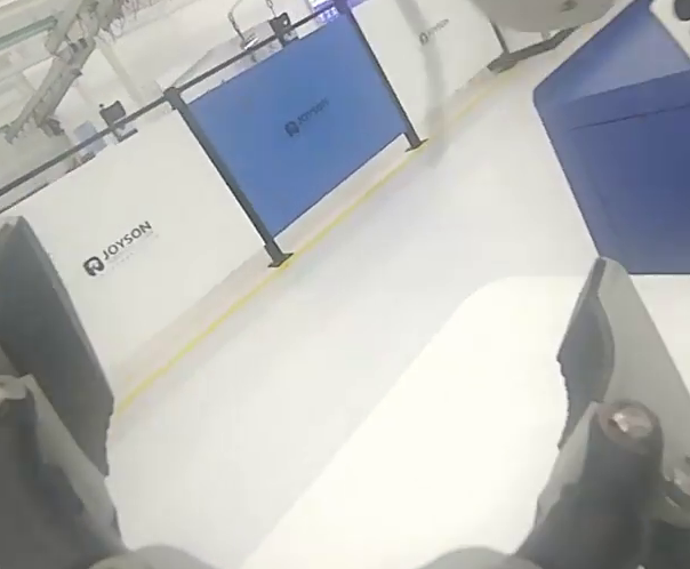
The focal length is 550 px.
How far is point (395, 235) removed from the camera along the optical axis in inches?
107.53

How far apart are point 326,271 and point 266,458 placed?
1.268 meters

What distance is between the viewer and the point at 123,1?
240.64 inches

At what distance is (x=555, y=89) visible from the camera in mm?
550

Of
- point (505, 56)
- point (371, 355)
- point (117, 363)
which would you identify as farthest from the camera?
point (505, 56)

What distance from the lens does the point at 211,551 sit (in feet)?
4.949

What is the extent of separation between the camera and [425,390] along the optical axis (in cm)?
50.4

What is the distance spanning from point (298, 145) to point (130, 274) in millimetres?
1289

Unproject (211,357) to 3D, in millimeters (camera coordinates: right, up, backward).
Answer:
(-643, -349, -2655)

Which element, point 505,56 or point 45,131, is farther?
point 45,131

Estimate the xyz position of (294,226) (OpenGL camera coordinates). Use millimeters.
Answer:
(-337, 384, -3620)

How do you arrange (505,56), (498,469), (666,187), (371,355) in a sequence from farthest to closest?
(505,56), (371,355), (666,187), (498,469)

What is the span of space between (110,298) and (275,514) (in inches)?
69.24

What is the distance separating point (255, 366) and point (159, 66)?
18.070 feet

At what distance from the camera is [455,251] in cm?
223.6

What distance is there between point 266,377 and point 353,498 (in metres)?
1.780

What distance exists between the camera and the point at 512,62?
447.2 centimetres

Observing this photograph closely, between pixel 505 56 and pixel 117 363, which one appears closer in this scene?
pixel 117 363

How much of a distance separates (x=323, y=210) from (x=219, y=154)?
2.951 ft

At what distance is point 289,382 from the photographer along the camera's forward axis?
205.6 cm

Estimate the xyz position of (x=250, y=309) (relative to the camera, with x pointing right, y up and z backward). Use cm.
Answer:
(-50.5, -13.0, -294.4)

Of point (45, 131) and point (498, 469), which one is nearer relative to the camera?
point (498, 469)

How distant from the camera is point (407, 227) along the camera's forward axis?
275.5 centimetres
